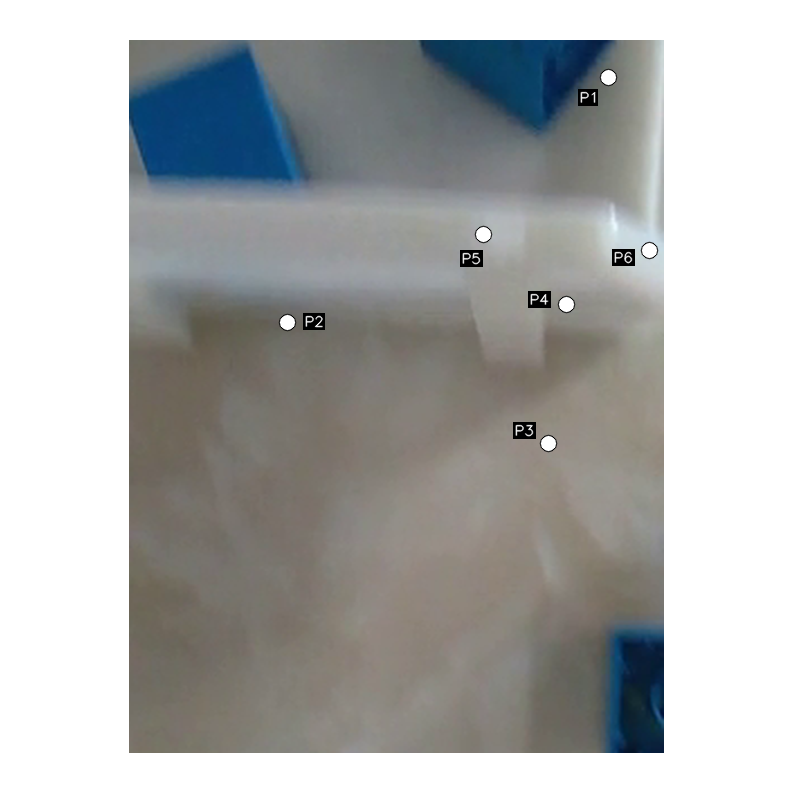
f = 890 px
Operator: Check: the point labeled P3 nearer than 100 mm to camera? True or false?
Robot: false
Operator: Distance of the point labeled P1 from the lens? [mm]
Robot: 236
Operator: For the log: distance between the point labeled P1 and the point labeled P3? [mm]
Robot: 94
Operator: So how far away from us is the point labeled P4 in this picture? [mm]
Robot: 228
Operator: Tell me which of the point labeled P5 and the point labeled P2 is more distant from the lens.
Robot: point labeled P2
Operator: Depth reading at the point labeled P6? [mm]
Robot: 154
